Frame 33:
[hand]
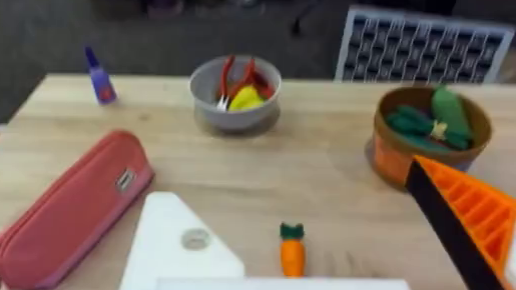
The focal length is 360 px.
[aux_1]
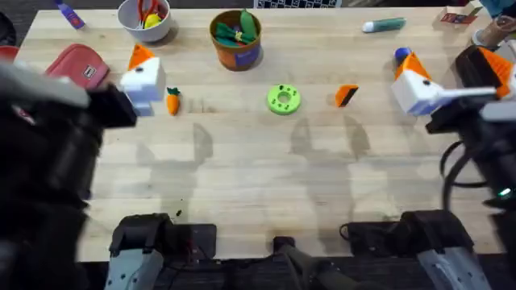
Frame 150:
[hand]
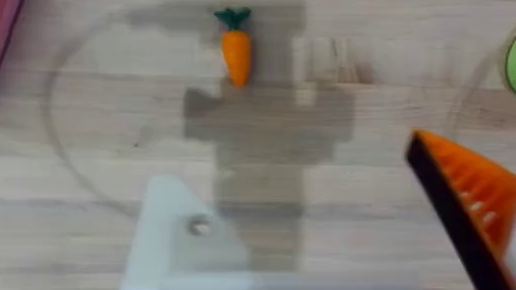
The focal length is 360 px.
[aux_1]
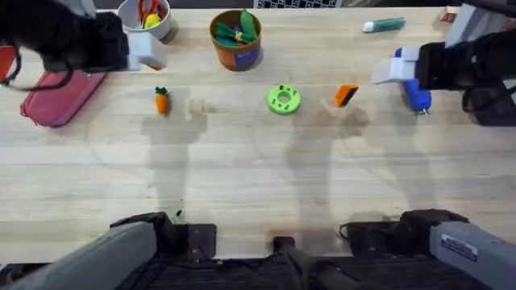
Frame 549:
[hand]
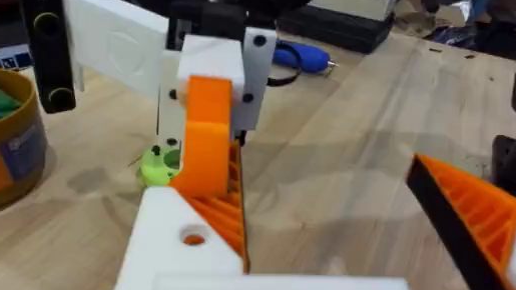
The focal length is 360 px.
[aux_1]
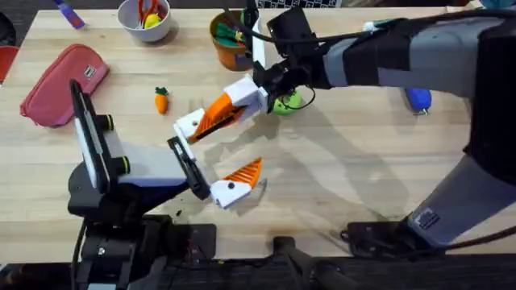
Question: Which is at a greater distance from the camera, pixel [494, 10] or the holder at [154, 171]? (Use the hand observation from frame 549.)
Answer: pixel [494, 10]

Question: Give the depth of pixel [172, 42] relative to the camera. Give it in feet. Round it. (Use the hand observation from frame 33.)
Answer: about 9 feet

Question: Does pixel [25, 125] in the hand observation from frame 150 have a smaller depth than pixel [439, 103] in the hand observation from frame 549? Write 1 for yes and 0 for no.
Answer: 1

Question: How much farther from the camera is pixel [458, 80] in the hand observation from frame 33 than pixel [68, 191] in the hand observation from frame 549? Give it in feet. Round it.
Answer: 4 feet

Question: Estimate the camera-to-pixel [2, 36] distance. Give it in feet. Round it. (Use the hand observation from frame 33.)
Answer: about 9 feet

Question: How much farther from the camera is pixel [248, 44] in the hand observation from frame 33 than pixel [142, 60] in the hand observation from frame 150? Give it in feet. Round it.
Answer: 7 feet

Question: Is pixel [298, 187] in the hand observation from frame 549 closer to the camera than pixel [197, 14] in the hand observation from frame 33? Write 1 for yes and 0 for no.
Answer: 1

